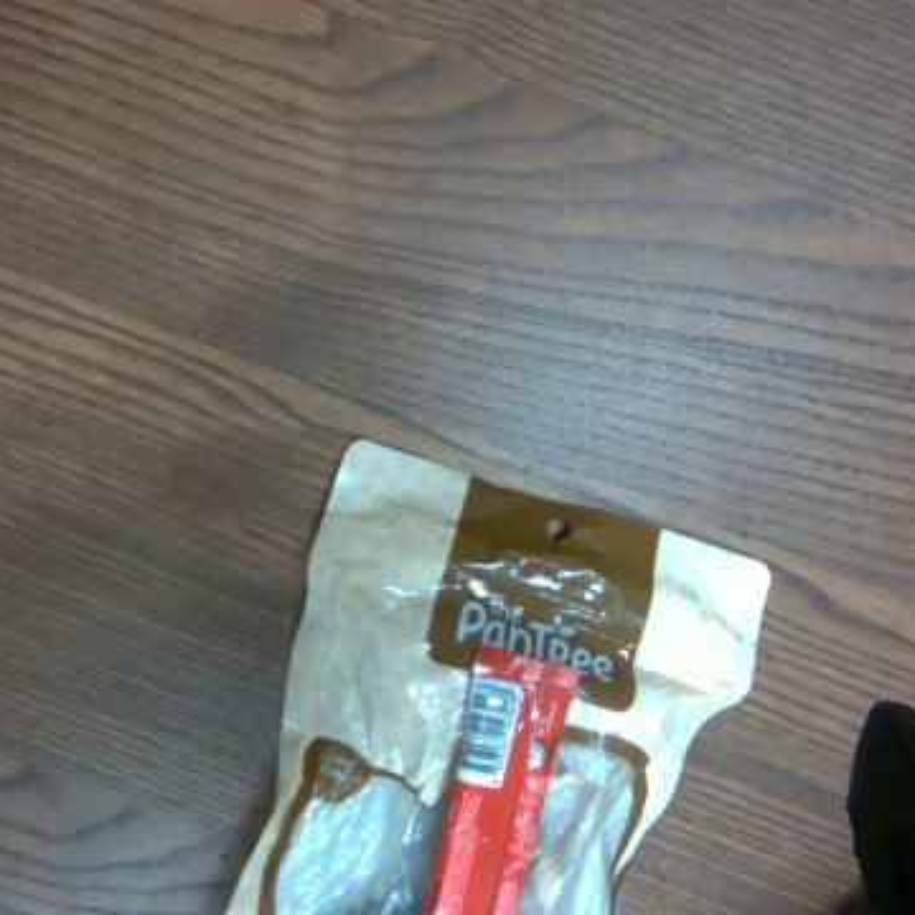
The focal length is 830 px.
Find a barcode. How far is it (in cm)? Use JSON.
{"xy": [494, 695], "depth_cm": 25.8}
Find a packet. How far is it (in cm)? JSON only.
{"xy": [461, 562], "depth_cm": 27.1}
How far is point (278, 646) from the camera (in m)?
0.290
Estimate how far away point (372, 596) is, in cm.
26.8
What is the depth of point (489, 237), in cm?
28.6
